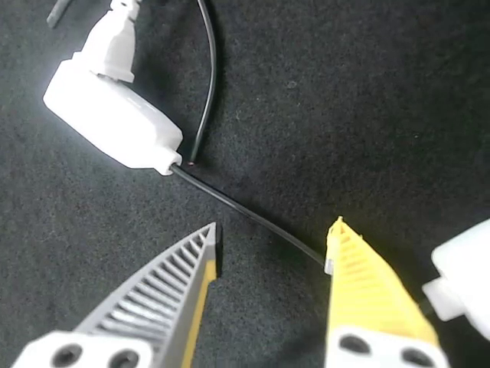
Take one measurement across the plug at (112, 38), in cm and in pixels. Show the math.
Physical size ≈ 1.7 cm
Edge pixels: (88, 36), (134, 41)
Size in pixels = √((134 - 88)² + (41 - 36)²) = 46 px
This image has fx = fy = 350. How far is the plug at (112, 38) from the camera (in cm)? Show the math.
Depth = focal length × physical size / size in pixels = 350 × 1.7 / 46 = 12.9 cm
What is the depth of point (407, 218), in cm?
12.1
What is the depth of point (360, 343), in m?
0.072
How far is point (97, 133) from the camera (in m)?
0.130
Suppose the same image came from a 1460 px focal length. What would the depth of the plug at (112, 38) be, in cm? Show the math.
Depth = focal length × physical size / size in pixels = 1460 × 1.7 / 46 = 54.0 cm
